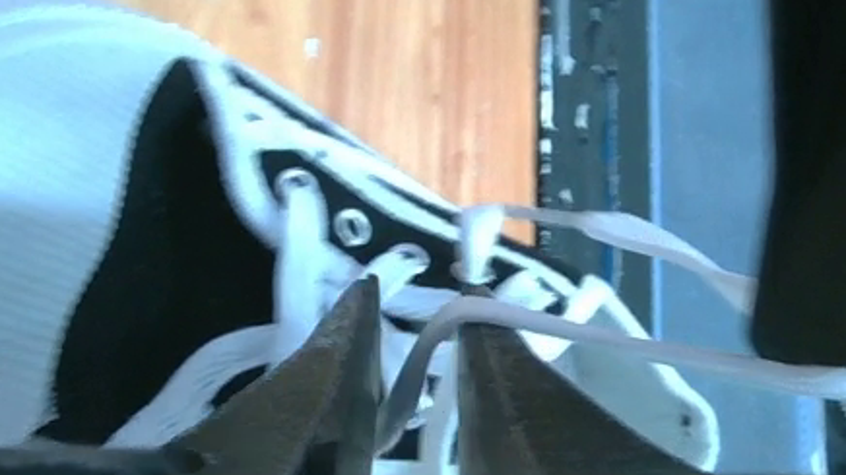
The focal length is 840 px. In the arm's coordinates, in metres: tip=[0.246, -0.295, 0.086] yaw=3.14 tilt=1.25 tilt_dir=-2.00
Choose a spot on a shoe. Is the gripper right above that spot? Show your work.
Shoe: at (32, 223)
Where the gripper would land: (418, 300)
Gap right in the picture ≈ -0.053 m
Gap up in the picture ≈ 0.011 m
Picture right, in the arm's axes = (cos(yaw), sin(yaw)) = (cos(3.14), sin(3.14)) = (-1.000, 0.002)
Picture up, in the arm's axes = (-sin(yaw), cos(yaw)) = (-0.002, -1.000)
Move = gap right × picture right + gap up × picture up = -0.053 × (-1.000, 0.002) + 0.011 × (-0.002, -1.000) = (0.053, -0.011) m
New position = tip + move = (0.246, -0.295) + (0.053, -0.011) = (0.299, -0.306) m
Distance to move = √(0.053² + (-0.011)²) = 0.054 m
Lined up (within 0.02 m)? 0.054 ≥ 0.02, so no
